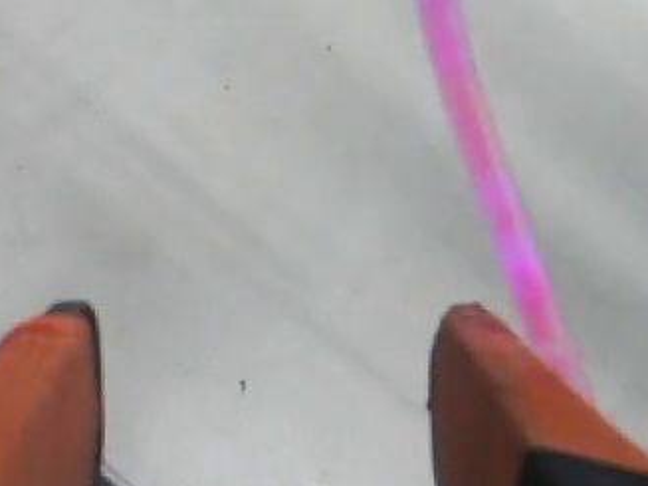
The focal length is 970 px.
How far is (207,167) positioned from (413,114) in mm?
90

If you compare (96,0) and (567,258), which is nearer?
(96,0)

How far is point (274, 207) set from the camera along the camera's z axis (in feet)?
1.093

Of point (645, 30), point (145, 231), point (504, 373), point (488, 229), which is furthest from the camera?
point (645, 30)

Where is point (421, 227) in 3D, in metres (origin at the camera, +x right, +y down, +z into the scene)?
(0.035, -0.006, 0.359)

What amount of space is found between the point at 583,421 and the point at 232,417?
22.2 centimetres

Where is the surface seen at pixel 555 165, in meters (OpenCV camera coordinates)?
(0.093, -0.031, 0.397)

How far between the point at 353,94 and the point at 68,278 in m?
0.130

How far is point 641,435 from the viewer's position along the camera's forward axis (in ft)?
1.238

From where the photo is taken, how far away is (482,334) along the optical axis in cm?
11.0

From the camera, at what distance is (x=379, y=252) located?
0.348 m

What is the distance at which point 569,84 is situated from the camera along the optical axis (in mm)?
413

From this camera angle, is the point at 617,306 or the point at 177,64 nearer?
the point at 177,64

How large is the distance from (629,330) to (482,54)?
0.394 feet

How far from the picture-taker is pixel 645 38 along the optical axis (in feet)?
1.453

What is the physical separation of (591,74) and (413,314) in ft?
0.483

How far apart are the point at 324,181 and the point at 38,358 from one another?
25.1 centimetres

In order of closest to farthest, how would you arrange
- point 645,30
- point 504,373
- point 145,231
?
point 504,373, point 145,231, point 645,30

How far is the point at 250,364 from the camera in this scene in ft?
1.030

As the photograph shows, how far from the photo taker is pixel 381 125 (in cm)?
36.4

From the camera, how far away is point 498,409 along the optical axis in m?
0.098

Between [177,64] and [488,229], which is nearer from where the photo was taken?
[177,64]

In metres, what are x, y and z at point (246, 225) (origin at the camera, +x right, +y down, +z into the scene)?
(-0.026, -0.006, 0.326)
